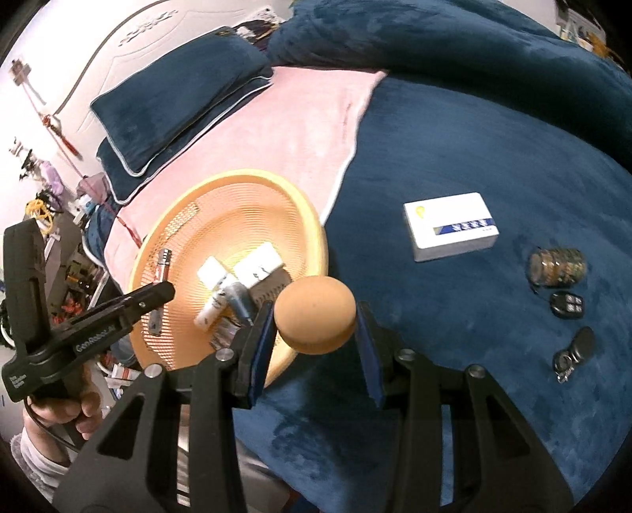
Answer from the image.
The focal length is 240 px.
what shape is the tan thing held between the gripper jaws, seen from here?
round, slightly oval
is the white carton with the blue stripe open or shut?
shut
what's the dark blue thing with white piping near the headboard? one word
pillow
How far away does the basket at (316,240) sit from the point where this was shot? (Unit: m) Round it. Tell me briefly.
Looks like 0.21 m.
